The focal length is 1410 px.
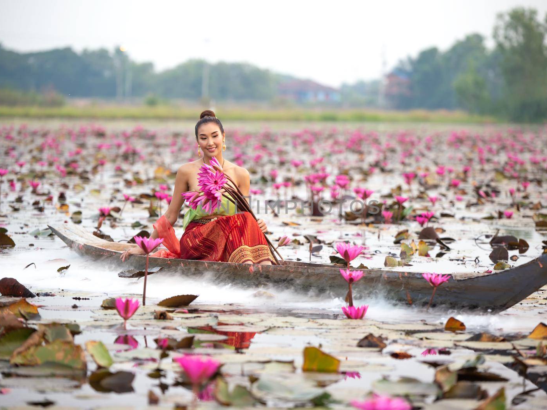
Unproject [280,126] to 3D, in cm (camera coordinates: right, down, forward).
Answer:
(31, -344, 6222)

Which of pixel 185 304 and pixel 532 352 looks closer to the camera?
pixel 532 352

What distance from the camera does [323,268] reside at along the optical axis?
24.3 feet

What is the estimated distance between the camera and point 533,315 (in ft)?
23.2

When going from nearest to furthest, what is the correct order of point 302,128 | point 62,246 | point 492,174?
point 62,246 < point 492,174 < point 302,128

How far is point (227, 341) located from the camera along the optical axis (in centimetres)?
586

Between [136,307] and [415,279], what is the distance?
1671mm

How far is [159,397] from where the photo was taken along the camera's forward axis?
4.54 meters

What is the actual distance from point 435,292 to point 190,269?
189cm

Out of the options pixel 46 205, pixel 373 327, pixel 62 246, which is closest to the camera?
pixel 373 327

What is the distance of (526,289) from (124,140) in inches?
1195

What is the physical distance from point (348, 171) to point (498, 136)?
747 inches

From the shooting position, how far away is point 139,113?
240 ft

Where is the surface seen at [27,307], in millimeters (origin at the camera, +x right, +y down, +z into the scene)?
(-1134, 474, 6532)

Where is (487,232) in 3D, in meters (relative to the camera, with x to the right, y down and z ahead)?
(1.92, 0.24, 12.68)

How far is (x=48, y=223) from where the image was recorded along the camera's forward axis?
13147 millimetres

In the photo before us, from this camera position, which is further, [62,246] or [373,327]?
[62,246]

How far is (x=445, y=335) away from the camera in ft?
20.1

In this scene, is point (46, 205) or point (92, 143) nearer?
point (46, 205)

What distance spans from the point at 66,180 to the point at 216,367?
54.6 ft

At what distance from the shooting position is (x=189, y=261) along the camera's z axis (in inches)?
323

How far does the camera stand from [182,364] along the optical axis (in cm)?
405

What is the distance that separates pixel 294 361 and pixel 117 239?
21.2 feet
